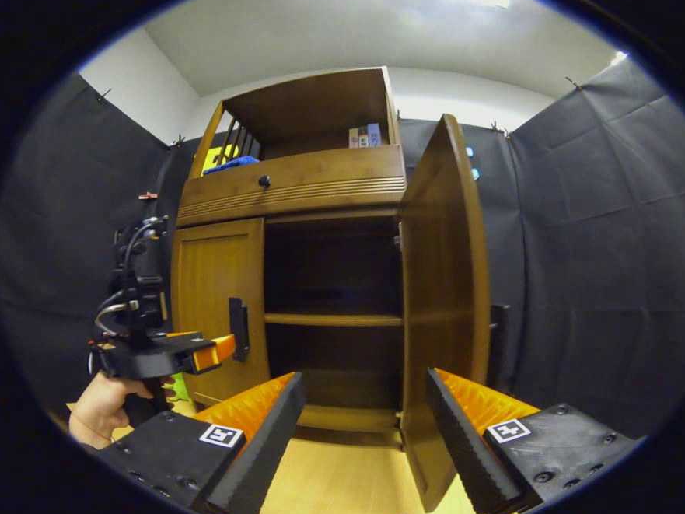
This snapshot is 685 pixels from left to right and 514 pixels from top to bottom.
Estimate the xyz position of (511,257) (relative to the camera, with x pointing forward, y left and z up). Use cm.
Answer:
(86.6, -70.2, -0.1)

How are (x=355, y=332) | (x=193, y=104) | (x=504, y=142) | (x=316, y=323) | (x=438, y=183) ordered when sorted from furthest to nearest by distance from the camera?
1. (x=193, y=104)
2. (x=504, y=142)
3. (x=355, y=332)
4. (x=316, y=323)
5. (x=438, y=183)

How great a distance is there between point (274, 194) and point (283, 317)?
27.9cm

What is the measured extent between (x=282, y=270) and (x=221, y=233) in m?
0.31

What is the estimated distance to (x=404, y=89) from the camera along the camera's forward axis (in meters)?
1.11

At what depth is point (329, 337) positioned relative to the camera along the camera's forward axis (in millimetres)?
750

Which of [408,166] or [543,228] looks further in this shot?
[408,166]

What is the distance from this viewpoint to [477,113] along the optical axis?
3.342ft

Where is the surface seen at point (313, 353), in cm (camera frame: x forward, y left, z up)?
(75.0, 9.8, -35.4)

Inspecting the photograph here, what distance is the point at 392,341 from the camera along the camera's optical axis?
0.72 metres

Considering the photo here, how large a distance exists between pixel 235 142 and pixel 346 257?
61.5 centimetres

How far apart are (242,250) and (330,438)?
553 mm

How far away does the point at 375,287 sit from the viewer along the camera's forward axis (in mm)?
738

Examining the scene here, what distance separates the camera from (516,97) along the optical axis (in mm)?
1032

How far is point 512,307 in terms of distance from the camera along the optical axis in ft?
2.76

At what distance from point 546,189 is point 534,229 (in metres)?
0.21

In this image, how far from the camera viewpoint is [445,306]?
202 mm

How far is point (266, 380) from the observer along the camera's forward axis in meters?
0.44

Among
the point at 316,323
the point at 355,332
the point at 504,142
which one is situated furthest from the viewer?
the point at 504,142

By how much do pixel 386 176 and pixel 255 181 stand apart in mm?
278

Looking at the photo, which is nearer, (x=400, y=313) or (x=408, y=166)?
(x=400, y=313)

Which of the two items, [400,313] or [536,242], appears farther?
[536,242]

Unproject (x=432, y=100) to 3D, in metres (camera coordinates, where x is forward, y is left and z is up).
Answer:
(1.062, -0.481, 0.996)
